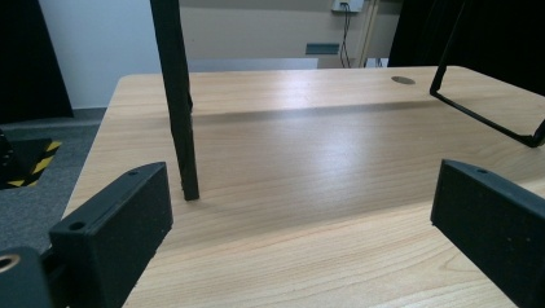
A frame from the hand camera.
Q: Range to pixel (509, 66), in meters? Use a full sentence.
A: Pixel (509, 66) lies at roughly 1.33 meters from the camera.
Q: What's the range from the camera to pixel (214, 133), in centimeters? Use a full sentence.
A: In camera coordinates, pixel (214, 133) has a depth of 39 centimeters.
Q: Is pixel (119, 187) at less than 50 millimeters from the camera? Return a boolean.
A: false
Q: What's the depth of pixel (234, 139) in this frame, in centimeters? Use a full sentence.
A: The z-distance from the camera to pixel (234, 139) is 38 centimeters.
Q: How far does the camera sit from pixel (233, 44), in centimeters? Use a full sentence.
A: Looking through the camera, pixel (233, 44) is about 155 centimeters away.
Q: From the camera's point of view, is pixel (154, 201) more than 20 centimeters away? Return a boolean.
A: false
